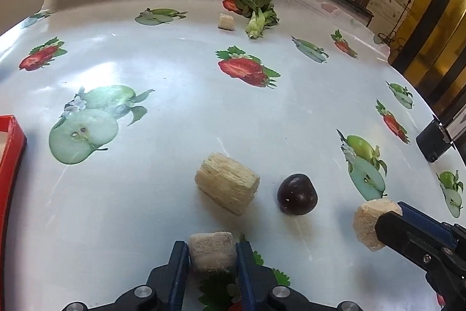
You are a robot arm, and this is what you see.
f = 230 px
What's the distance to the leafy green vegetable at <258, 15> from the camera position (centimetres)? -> 30
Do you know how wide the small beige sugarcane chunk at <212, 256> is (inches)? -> 1
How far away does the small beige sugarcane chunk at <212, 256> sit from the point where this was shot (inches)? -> 4
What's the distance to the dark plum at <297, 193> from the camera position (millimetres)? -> 142
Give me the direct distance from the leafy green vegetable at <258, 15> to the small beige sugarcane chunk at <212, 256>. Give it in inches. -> 15
